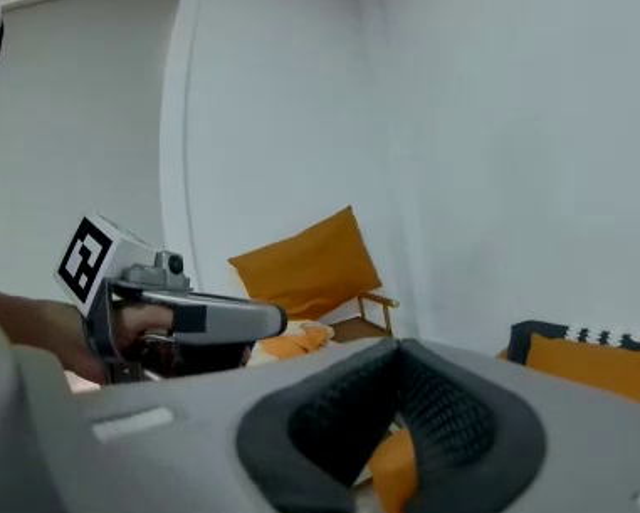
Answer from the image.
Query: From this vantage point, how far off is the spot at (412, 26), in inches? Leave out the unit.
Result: 35.8
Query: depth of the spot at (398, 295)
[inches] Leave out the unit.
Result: 52.6
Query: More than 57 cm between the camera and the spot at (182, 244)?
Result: Yep.
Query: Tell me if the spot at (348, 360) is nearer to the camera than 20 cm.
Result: Yep.
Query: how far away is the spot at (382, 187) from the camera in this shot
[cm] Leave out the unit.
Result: 127.9
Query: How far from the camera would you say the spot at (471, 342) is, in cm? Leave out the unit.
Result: 101.3
